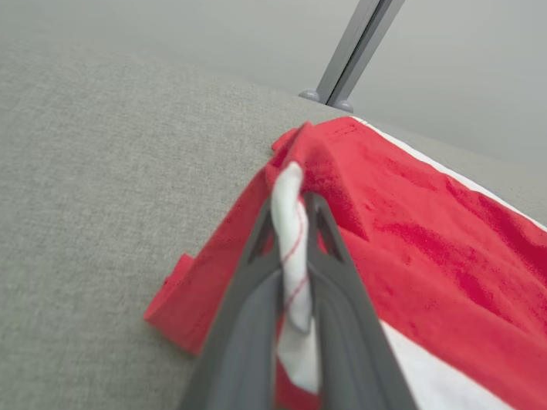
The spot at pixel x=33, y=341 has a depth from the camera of 13.4 centimeters.
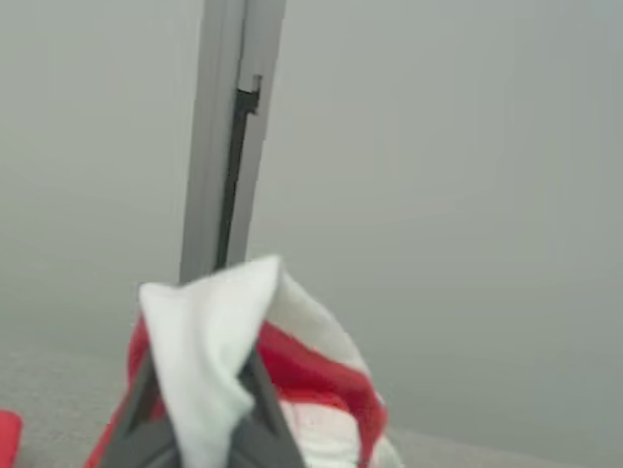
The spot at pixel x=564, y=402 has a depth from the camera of 64.4 centimeters.
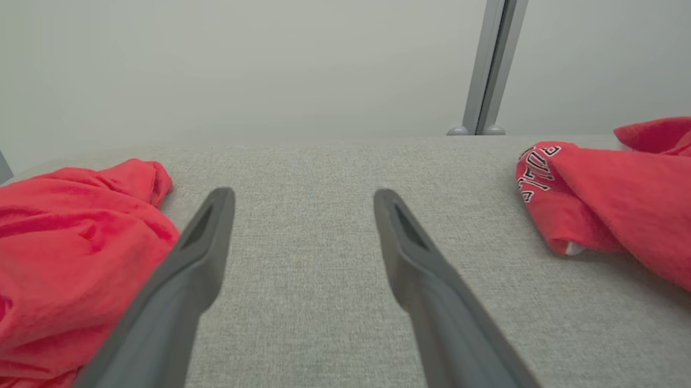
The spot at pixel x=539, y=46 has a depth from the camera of 62.5 centimeters.
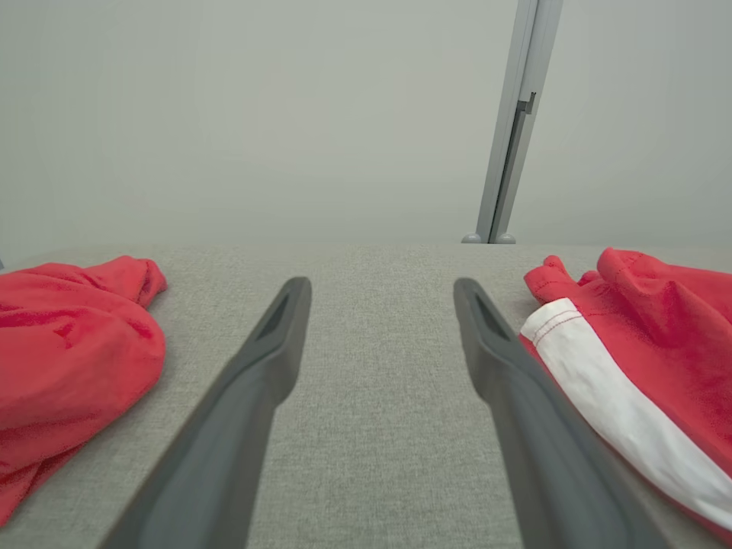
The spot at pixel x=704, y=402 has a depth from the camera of 18.1 centimeters.
